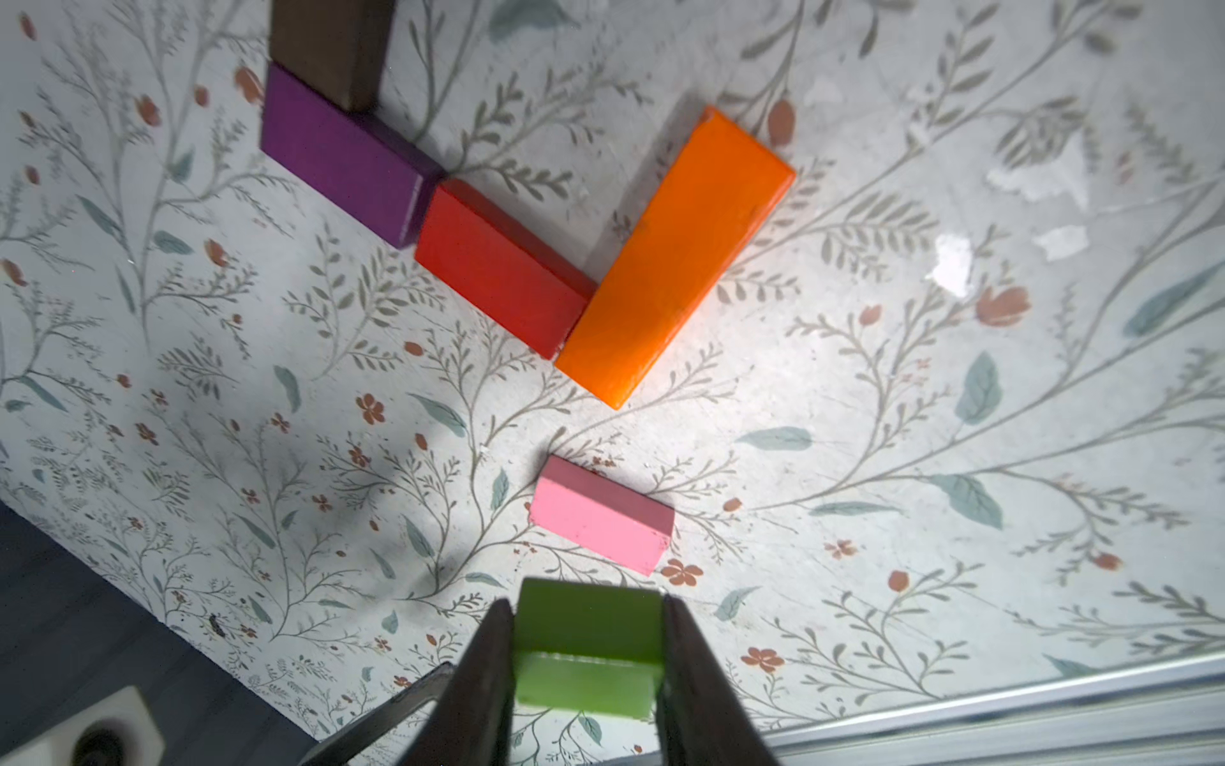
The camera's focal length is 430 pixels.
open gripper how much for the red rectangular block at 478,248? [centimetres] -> Just about 3.1 cm.
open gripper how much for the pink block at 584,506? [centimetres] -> Just about 3.1 cm.
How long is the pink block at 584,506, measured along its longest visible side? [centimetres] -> Roughly 6.1 cm at its longest.
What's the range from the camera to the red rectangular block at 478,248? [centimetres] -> The depth is 14.5 cm.
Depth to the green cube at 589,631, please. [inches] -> 3.2 in.
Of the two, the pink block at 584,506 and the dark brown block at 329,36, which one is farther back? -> The pink block, it's more distant.
